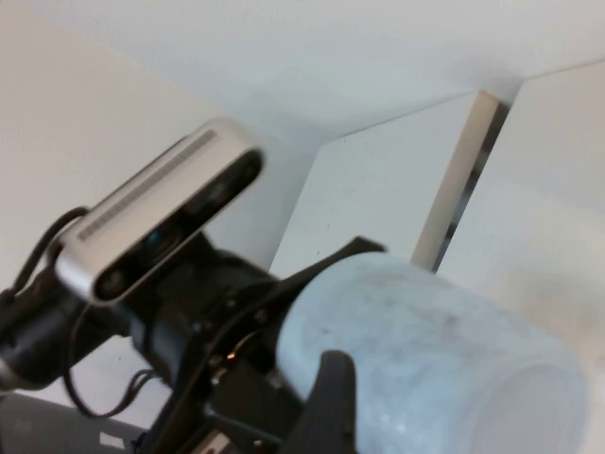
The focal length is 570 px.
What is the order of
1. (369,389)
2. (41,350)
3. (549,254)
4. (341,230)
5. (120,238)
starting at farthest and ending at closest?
(341,230)
(549,254)
(41,350)
(120,238)
(369,389)

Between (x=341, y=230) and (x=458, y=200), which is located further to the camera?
(x=341, y=230)

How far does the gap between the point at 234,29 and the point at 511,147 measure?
0.456 metres

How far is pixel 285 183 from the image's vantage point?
1417mm

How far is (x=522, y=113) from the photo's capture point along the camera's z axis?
26.00 inches

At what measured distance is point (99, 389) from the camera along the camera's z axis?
1.331m

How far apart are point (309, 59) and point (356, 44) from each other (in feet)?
0.393

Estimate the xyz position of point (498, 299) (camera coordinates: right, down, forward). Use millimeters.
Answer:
(196, 59, 571)

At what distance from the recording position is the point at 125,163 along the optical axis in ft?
3.900

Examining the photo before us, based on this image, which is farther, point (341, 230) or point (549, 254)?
point (341, 230)

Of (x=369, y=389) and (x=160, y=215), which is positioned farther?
(x=160, y=215)

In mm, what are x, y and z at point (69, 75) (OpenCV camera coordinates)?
(-451, -321, 1130)

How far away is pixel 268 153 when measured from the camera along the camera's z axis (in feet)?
4.534

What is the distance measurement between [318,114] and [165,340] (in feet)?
2.988

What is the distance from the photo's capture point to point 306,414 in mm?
91

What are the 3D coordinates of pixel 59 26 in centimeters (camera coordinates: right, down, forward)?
(-46.9, -41.4, 112.3)

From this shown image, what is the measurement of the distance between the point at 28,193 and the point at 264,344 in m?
1.059

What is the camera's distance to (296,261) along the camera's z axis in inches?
46.28

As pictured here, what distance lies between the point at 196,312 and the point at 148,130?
1.026 meters

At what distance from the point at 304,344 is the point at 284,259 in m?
1.052

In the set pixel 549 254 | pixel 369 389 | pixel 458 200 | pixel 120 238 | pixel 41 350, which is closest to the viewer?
pixel 369 389

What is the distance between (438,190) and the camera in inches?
30.52

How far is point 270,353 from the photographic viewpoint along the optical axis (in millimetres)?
231
